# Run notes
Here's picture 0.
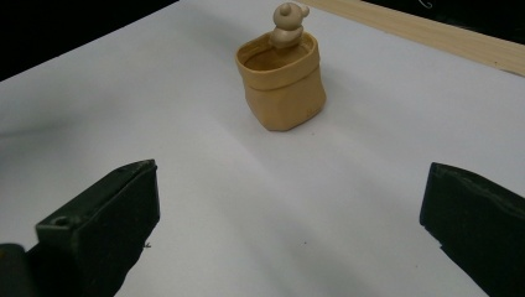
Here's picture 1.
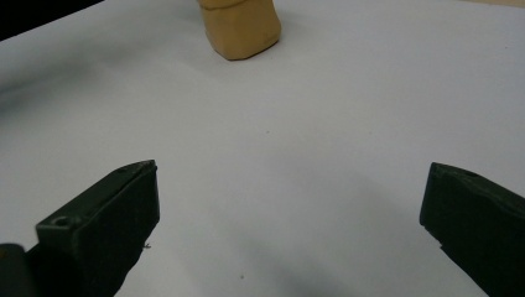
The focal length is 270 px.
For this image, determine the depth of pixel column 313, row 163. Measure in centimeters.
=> 18.8 centimeters
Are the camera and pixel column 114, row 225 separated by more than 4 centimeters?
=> yep
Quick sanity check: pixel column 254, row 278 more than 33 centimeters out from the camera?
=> nope
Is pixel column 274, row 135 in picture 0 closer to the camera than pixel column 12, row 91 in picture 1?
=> yep
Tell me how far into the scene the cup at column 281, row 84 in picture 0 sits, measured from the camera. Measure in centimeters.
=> 23.7 centimeters
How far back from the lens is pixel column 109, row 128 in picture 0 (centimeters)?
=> 33.9 centimeters
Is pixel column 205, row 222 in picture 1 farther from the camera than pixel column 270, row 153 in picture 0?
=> nope
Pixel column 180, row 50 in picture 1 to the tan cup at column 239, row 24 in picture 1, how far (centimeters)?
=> 10.7 centimeters
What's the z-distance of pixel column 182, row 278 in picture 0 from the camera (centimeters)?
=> 21.0 centimeters
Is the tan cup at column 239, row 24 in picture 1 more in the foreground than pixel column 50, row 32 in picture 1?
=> yep
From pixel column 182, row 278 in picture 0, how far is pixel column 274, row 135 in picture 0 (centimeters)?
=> 15.7 centimeters
